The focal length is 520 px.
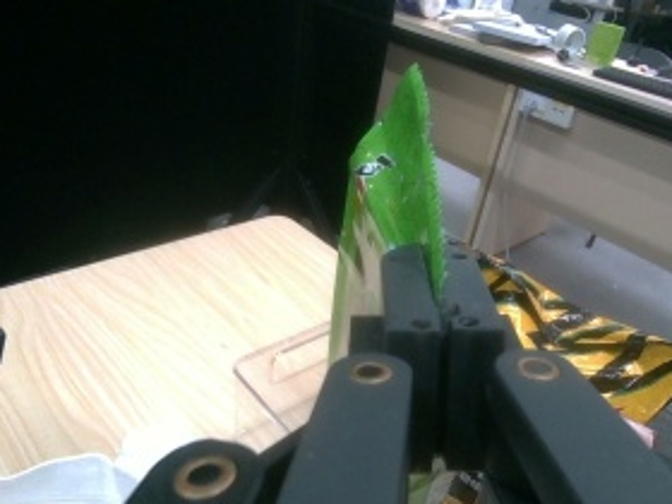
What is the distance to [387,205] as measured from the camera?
0.451 ft

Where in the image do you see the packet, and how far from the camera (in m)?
(385, 219), 0.135 m

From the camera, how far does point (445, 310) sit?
8.4 centimetres

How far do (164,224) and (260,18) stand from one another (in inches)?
23.90

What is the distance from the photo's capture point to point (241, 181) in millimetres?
1571

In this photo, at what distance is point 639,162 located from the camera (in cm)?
132.1

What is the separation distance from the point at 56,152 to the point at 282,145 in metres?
0.594

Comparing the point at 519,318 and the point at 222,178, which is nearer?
the point at 519,318

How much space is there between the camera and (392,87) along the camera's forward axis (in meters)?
1.855

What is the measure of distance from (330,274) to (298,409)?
202mm

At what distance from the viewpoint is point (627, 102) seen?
2.907ft

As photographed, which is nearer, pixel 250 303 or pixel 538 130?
pixel 250 303

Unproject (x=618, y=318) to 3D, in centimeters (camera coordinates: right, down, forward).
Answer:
(94.4, 22.1, 167.5)

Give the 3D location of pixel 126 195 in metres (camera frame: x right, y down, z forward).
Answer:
(-0.525, -0.142, 1.358)

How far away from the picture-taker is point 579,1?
11.696 ft

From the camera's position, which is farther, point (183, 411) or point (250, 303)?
point (250, 303)

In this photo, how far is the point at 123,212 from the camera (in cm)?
137.3

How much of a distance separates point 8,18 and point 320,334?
103.1cm
